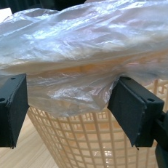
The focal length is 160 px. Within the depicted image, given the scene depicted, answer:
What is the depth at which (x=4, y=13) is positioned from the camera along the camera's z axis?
200.9 cm

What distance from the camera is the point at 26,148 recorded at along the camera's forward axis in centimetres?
37.9

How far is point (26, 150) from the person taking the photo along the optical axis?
374 millimetres

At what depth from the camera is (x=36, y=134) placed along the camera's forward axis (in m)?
0.423

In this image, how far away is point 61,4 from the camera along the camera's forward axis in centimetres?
143.1

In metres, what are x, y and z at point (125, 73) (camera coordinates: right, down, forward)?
(0.025, -0.006, 0.104)

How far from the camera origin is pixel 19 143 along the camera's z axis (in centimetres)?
39.8

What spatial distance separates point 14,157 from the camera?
358mm

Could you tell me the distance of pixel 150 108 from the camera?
0.078 metres

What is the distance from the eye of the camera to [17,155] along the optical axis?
1.192 feet

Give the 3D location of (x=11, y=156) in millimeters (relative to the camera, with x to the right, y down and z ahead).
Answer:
(-176, 177, 362)

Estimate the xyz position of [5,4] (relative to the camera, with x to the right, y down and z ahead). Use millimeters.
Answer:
(-1110, -1130, 2075)
